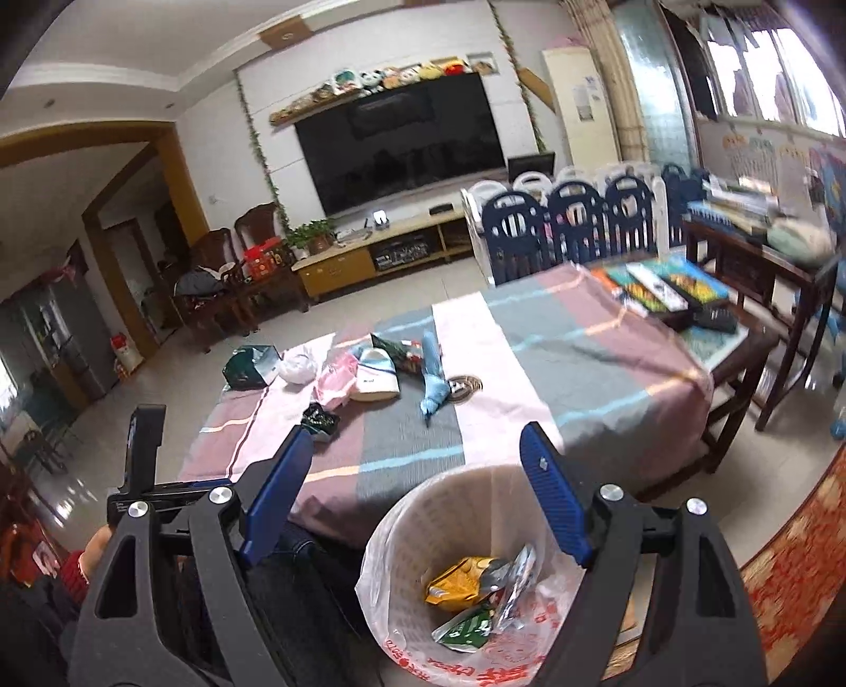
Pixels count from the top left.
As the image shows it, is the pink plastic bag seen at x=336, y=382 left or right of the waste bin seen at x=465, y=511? left
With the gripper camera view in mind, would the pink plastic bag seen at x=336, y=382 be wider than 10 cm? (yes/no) no
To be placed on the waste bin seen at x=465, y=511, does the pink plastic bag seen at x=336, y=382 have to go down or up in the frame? down
